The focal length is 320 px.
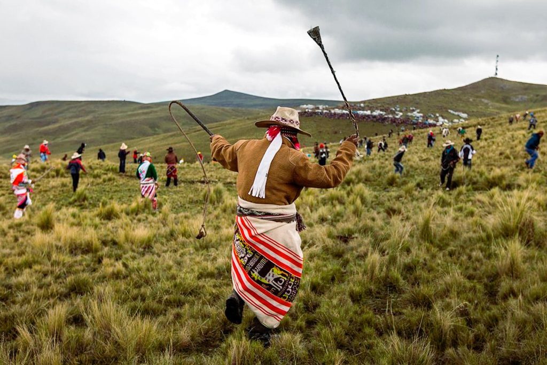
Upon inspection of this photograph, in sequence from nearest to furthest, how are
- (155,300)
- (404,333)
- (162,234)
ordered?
1. (404,333)
2. (155,300)
3. (162,234)

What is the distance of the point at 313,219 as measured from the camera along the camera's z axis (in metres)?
8.20

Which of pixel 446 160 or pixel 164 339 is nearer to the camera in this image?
pixel 164 339

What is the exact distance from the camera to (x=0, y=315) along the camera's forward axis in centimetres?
380

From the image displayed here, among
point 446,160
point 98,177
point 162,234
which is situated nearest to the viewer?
point 162,234

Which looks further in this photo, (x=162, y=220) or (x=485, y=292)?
(x=162, y=220)

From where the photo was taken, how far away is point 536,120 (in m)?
29.0

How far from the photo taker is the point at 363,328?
3553 mm

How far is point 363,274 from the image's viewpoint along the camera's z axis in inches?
190

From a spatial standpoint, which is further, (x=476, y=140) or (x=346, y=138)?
(x=476, y=140)

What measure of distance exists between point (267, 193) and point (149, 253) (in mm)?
4274

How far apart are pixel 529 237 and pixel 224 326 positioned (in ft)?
17.2

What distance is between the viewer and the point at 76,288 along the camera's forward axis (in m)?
4.77

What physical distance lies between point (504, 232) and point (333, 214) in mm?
3841

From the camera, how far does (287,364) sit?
303cm

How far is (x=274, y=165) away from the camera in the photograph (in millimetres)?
3002

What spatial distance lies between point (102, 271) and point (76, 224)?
13.0 ft

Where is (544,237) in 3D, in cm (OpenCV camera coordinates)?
(447, 90, 536)

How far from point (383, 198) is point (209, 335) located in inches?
324

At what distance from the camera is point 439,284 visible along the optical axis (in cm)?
426

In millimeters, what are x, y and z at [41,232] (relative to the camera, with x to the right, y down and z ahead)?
(-5304, 1150, 7438)

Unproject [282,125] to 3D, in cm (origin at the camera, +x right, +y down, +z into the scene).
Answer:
(9, -55, 315)

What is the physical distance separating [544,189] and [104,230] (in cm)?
1157
